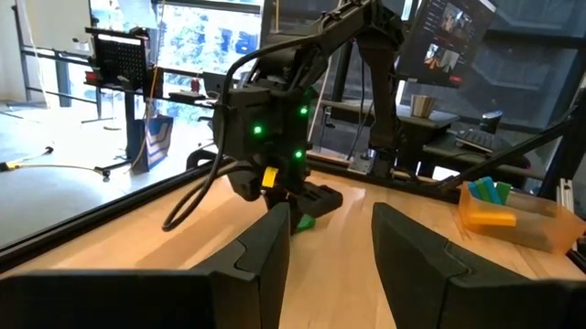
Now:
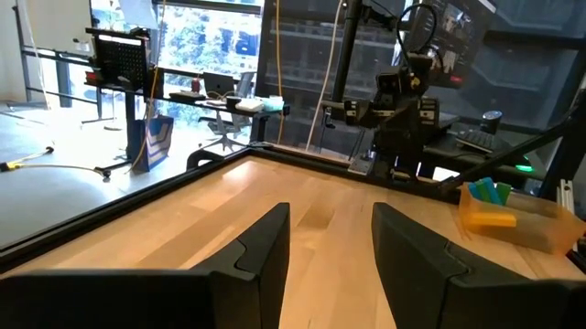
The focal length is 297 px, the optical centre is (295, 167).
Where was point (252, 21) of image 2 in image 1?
[251, 20]
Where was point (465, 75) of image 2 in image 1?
[465, 74]
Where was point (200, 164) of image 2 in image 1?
[199, 163]
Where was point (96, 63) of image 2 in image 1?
[96, 63]
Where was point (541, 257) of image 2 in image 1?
[541, 256]
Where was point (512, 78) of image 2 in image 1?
[512, 77]
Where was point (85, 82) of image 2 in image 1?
[85, 82]
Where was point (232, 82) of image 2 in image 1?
[231, 82]
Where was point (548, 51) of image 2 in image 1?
[547, 50]
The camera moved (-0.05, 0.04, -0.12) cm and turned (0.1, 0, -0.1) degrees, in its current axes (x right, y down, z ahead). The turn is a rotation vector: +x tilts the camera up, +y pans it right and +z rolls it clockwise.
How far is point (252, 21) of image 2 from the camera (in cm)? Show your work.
Same point in image 1: (251, 20)
Lens distortion: small
Without the rotation = (251, 20) rotated by (-0.1, 0, 0.1) degrees = (251, 21)
Disparity in x = 251 - 252 = -1 px, too small to triangulate
Estimated depth ≈ 341.0 cm
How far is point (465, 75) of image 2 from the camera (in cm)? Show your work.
Same point in image 1: (465, 74)
Lens distortion: small
Without the rotation = (465, 74) rotated by (-0.1, 0, 0.1) degrees = (465, 75)
Disparity in x = 465 - 465 = 0 px, too small to triangulate
Estimated depth ≈ 144.5 cm
